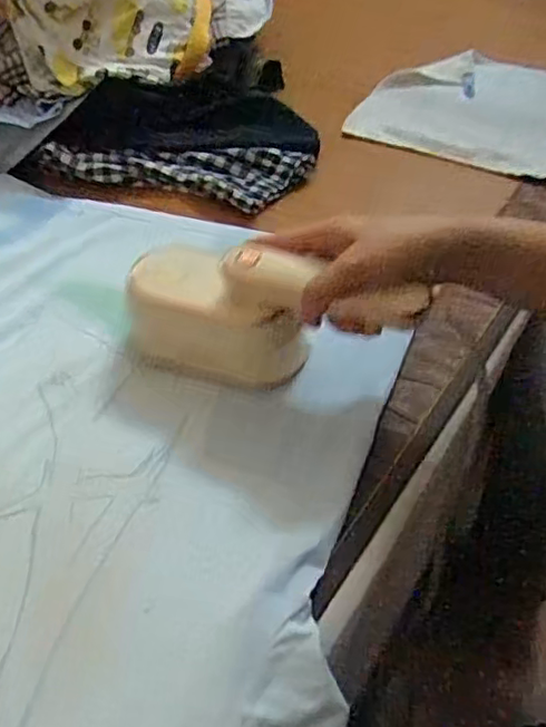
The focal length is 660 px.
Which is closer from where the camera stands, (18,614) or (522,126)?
(18,614)

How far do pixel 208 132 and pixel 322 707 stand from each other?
57.3 centimetres

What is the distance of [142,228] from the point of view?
2.071 ft

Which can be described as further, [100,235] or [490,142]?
[490,142]

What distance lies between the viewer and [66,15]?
64.2cm

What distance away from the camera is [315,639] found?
37.1 centimetres

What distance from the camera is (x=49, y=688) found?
0.372m

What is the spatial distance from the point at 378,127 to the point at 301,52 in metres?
0.392

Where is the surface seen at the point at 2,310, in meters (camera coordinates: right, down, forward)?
(-0.232, -0.046, 0.552)

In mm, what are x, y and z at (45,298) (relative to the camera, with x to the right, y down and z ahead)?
(-200, -58, 565)

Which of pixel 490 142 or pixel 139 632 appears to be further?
pixel 490 142

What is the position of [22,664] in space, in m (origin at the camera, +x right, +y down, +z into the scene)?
(-0.145, 0.172, 0.383)

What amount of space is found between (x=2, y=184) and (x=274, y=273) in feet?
1.252

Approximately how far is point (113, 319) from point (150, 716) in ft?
0.995

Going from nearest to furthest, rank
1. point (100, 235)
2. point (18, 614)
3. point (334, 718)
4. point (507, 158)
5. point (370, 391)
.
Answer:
point (334, 718) < point (18, 614) < point (370, 391) < point (100, 235) < point (507, 158)

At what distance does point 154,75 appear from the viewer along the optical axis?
0.675m

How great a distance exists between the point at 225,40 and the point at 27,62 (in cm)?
25.1

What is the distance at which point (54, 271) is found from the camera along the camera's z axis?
58.6cm

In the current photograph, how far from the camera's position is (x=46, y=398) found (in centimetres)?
49.9

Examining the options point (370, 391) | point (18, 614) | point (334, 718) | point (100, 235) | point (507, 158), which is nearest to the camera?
point (334, 718)

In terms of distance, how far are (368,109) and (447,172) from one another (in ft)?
0.440

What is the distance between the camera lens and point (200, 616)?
39.3cm

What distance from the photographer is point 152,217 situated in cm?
64.5
